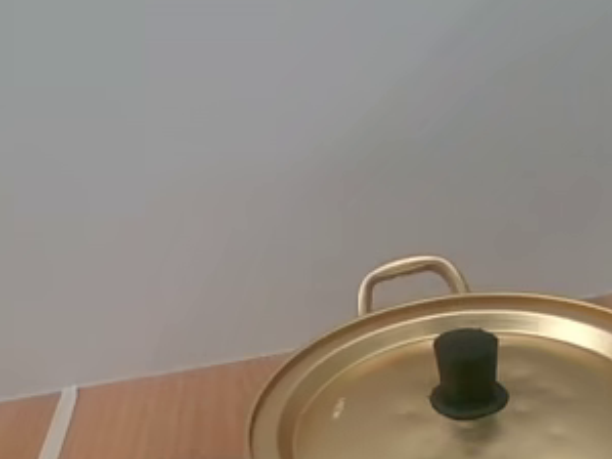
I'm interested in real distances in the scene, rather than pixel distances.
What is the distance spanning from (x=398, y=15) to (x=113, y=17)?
0.494 feet

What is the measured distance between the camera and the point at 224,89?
447 millimetres

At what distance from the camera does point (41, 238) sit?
0.470m

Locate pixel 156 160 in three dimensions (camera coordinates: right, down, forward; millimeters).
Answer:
(-85, -38, 458)

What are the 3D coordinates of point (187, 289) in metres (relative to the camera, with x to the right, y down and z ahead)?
(-0.073, 0.038, 0.490)

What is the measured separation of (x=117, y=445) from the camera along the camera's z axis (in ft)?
1.437

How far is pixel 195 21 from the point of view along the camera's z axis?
1.419ft

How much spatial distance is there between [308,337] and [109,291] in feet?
0.418

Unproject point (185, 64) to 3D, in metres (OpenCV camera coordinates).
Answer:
(-0.066, -0.088, 0.440)

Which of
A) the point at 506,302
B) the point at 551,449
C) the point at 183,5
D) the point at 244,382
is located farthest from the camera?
the point at 244,382

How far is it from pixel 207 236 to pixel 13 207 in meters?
0.114

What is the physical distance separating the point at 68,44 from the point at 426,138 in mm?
204

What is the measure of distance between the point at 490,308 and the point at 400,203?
0.135 meters

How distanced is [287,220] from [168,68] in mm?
110

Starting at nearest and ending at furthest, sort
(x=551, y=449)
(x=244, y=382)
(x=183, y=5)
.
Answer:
(x=551, y=449) < (x=183, y=5) < (x=244, y=382)

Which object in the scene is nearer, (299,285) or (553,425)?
(553,425)

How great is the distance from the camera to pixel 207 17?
433 millimetres

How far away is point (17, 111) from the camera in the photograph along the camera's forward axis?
1.451ft

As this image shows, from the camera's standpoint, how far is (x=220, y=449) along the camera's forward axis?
1.371ft

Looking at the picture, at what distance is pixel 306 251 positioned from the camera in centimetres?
48.7

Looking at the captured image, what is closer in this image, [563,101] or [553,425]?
[553,425]

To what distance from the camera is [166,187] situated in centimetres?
46.4
